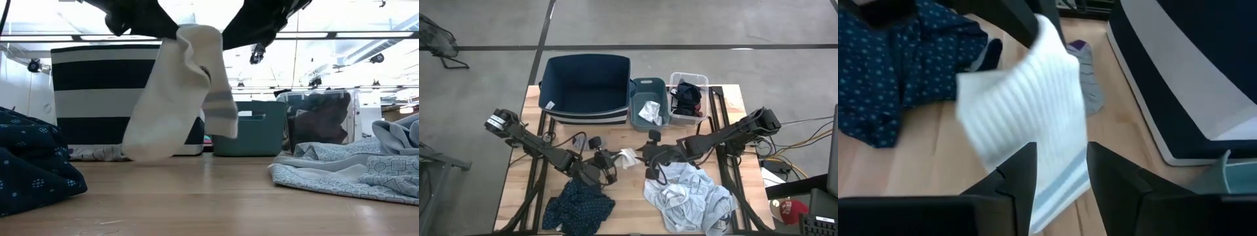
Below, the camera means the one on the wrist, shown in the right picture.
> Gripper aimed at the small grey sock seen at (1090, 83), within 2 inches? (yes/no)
no
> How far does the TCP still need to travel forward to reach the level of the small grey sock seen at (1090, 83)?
0.27 meters
